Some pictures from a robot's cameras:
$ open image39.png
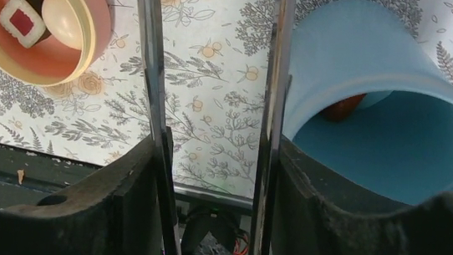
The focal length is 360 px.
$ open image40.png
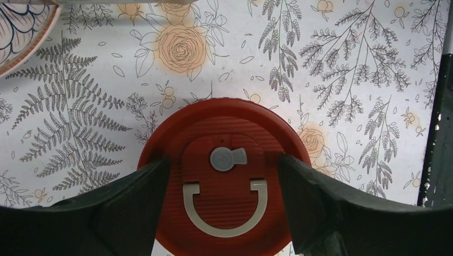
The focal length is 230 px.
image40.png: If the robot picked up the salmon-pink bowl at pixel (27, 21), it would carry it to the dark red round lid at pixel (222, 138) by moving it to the right in the frame.
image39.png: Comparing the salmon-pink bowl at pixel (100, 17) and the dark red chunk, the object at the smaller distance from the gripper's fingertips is the salmon-pink bowl.
